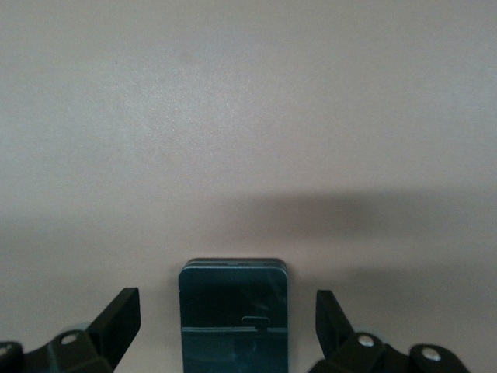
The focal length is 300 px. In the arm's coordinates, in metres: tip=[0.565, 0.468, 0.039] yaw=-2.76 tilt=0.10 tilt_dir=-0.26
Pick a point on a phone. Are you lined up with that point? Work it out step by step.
Phone: at (234, 299)
Going straight down, the gripper lands at: (237, 277)
Gap right in the image ≈ -0.002 m
Gap up in the image ≈ -0.014 m
Image right, in the arm's axes = (cos(yaw), sin(yaw)) = (cos(-2.76), sin(-2.76)) = (-0.928, -0.372)
Image up, in the arm's axes = (-sin(yaw), cos(yaw)) = (0.372, -0.928)
Move = gap right * image right + gap up * image up = -0.002 * (-0.928, -0.372) + (-0.014) * (0.372, -0.928) = (-0.003, 0.014) m
Target = tip + move = (0.565, 0.468) + (-0.003, 0.014) = (0.562, 0.482) m
Length of the move = sqrt((-0.003)^2 + 0.014^2) = 0.014 m
Lined up (within 0.02 m)? 0.014 < 0.02, so yes
